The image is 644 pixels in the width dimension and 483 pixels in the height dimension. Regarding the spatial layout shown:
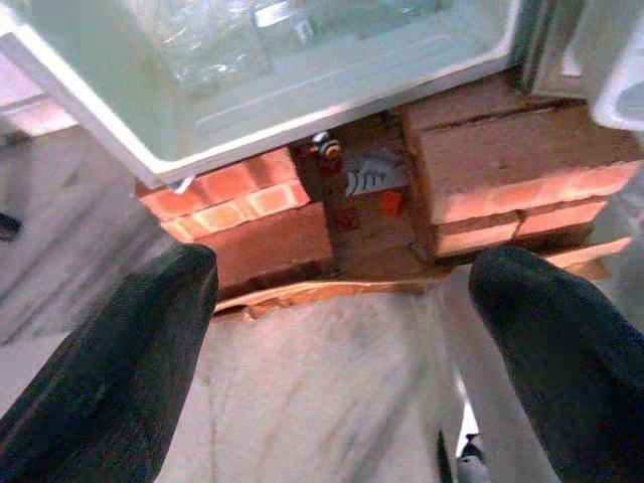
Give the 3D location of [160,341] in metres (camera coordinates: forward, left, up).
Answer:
(0.069, 0.027, -0.017)

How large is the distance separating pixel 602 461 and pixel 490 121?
1.440 feet

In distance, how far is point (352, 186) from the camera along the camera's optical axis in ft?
2.18

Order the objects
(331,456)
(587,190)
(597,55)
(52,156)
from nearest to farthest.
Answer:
(597,55) < (587,190) < (331,456) < (52,156)

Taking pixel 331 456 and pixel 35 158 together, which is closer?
pixel 331 456

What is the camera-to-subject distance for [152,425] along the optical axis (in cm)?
6.9

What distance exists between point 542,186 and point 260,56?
338 mm

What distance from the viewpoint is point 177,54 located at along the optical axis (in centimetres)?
45.3

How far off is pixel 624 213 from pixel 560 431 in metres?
0.61

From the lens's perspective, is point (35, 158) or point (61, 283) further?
point (35, 158)

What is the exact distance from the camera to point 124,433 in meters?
0.06

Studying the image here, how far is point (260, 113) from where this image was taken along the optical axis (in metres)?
0.46

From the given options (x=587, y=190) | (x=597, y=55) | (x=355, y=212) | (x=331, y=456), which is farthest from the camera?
(x=355, y=212)

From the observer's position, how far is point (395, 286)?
55.8cm

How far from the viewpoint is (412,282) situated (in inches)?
20.14

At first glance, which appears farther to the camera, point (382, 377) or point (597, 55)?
point (382, 377)

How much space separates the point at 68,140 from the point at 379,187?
2.302ft

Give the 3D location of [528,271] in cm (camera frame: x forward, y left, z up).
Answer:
(8.1, -4.1, -0.6)

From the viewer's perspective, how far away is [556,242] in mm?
515

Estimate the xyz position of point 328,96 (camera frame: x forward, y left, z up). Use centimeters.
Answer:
(44.6, -0.6, 15.9)

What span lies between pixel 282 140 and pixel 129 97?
161mm

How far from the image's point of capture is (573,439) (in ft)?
0.22
